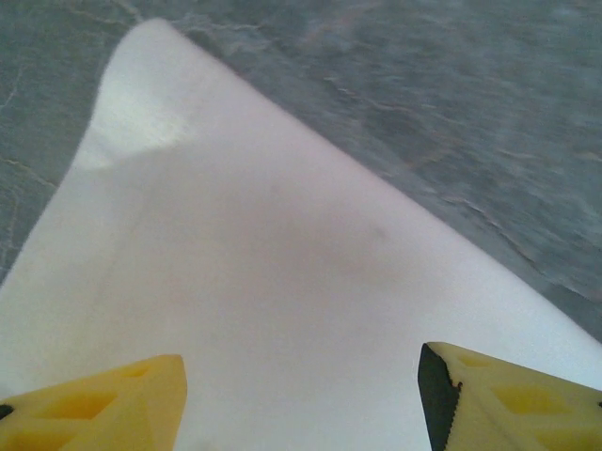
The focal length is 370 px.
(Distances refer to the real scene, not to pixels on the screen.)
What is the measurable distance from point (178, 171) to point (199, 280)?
0.035m

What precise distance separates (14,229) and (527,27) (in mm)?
171

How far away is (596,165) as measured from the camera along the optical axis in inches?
4.87

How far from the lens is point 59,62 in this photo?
10.6 centimetres

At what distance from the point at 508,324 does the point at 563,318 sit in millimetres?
21

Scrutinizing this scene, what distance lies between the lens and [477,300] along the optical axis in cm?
12.8

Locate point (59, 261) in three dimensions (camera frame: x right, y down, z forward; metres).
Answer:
(-0.075, 0.011, 0.115)

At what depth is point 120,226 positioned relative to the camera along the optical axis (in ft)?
0.378

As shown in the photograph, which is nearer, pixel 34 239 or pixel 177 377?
pixel 177 377

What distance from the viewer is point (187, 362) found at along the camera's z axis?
0.406 feet

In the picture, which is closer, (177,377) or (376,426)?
(177,377)

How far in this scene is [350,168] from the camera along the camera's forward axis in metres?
0.118

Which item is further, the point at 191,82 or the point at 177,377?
the point at 191,82

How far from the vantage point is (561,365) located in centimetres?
13.4

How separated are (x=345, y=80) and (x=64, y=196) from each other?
93mm

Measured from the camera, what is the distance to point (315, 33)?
11.0 cm

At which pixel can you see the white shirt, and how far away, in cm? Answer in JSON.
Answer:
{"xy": [283, 283], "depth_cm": 12.2}

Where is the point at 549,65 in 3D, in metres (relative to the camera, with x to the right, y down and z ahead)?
(0.081, -0.052, 0.117)
